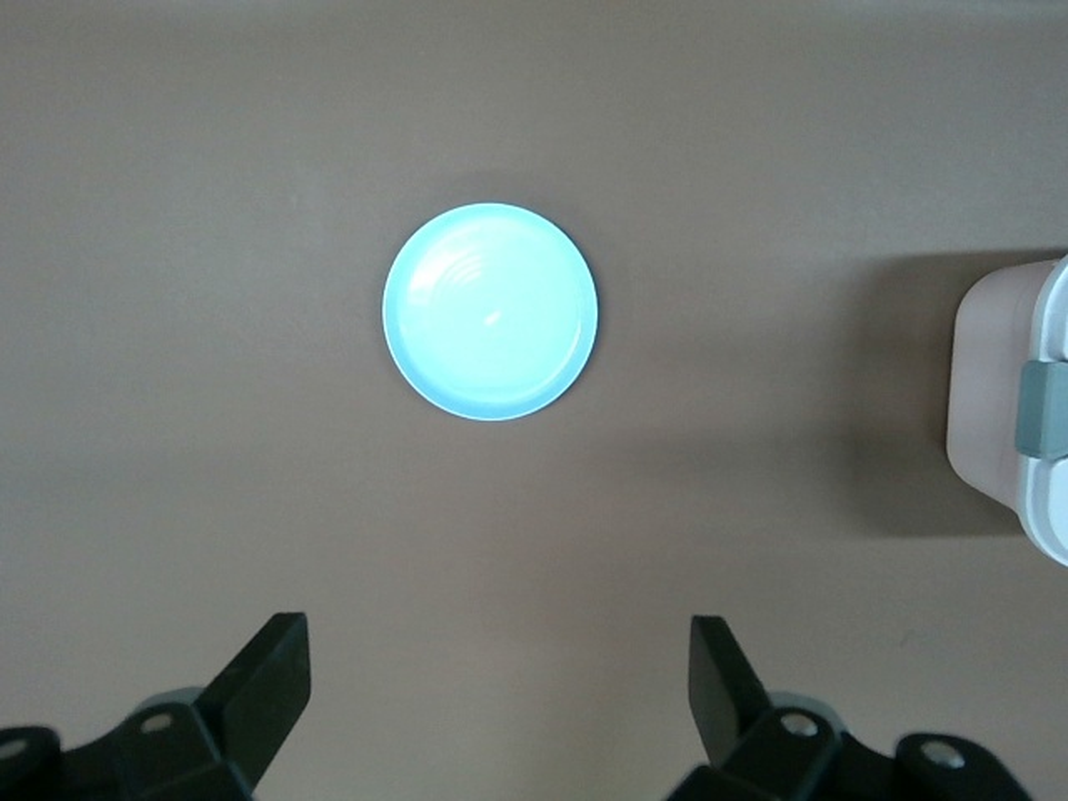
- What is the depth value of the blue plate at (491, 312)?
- Estimated at 56.7 cm.
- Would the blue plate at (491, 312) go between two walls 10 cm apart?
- no
